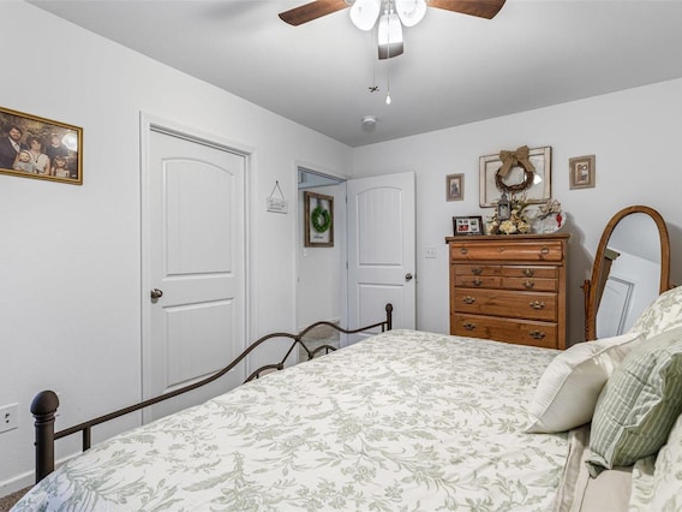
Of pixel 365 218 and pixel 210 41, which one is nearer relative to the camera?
pixel 210 41

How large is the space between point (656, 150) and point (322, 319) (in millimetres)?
3951

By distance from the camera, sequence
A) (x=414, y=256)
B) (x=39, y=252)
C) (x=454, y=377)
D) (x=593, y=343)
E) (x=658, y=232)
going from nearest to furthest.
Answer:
(x=593, y=343) → (x=454, y=377) → (x=39, y=252) → (x=658, y=232) → (x=414, y=256)

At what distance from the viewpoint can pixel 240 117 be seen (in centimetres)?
299

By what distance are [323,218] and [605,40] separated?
356cm

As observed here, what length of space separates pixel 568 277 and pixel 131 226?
128 inches

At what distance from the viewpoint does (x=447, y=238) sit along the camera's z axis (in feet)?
10.5

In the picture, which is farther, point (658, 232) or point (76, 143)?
point (658, 232)

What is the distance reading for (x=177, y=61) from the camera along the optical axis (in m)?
2.44

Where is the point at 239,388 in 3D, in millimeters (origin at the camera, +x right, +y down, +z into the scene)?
(-389, 512, 1463)

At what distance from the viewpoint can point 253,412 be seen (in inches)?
48.6

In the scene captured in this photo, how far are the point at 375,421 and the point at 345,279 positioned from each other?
10.1ft

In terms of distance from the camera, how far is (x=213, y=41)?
2.20 m

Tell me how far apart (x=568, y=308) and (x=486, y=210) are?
1.07 meters

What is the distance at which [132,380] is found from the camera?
2.32 meters

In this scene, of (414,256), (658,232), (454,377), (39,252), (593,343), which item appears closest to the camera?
(593,343)

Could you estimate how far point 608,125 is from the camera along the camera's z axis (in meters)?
2.85

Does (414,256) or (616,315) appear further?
(414,256)

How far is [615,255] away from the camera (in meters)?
2.70

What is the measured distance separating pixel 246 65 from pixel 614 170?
2815 millimetres

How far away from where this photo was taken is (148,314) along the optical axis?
2390 mm

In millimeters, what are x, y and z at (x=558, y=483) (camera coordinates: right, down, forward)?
(484, 504, 814)

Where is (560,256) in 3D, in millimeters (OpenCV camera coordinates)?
(1581, 4, 2645)
